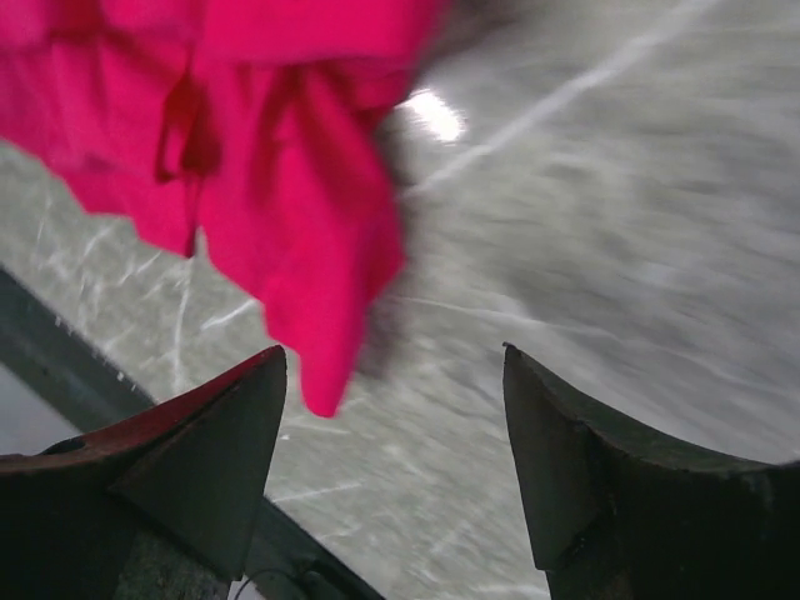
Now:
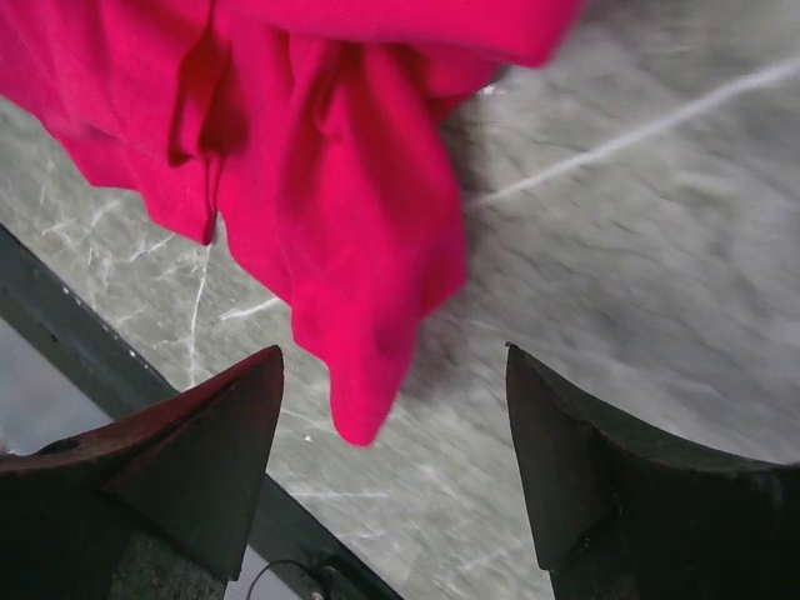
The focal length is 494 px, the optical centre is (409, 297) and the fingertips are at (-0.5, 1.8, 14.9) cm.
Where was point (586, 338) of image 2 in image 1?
[505, 301]
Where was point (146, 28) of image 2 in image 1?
[138, 74]
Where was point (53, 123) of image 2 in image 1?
[55, 158]
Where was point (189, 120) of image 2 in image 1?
[172, 145]
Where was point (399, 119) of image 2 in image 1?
[334, 126]
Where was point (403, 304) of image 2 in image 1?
[353, 287]
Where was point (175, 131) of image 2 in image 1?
[161, 155]
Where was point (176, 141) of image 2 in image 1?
[162, 163]
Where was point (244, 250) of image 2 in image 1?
[222, 256]
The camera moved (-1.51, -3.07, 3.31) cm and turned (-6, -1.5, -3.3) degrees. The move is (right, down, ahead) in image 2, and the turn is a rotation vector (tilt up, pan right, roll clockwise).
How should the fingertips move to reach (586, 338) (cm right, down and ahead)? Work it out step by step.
Match in image 1: (505, 301)
Lens distortion: small
Without the rotation = (505, 301) rotated by (6, 1.5, 3.3) degrees = (520, 255)
Shift in y = 255 - 338 = -83 px
Pixels from centre = 255 - 297 = -42 px
Depth = (focal length * move down - pixels from centre * move ahead) / shift = (494 * (-3.07) - (-42) * 3.31) / (-83) = (-1516.58 - (-139.02)) / (-83) = -1377.56 / (-83) = 16.6 cm
Right of the camera = (x - centre x) * depth / focal length = (586 - 409) * 16.6 / 494 = 5.9 cm
Down from the camera = (y - centre y) * depth / focal length = (338 - 297) * 16.6 / 494 = 1.4 cm
Offset = (right, down, depth) - fingertips = (5.9, 1.4, 16.6) - (-0.5, 1.8, 14.9) = (6.4, -0.4, 1.7) cm
Would closing now pinch that exact spot? no
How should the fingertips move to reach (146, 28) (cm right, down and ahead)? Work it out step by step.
Match in image 1: (138, 74)
Lens distortion: small
Without the rotation = (138, 74) rotated by (6, 1.5, 3.3) degrees = (155, -4)
Shift in y = -4 - 28 = -32 px
Pixels from centre = -4 - 297 = -301 px
Depth = (focal length * move down - pixels from centre * move ahead) / shift = (494 * (-3.07) - (-301) * 3.31) / (-32) = (-1516.58 - (-996.31)) / (-32) = -520.27 / (-32) = 16.3 cm
Right of the camera ~ -8.8 cm
Down from the camera ~ -9.0 cm
Offset = (right, down, depth) - fingertips = (-8.8, -9.0, 16.3) - (-0.5, 1.8, 14.9) = (-8.3, -10.8, 1.4) cm
Would closing now pinch that exact spot? no
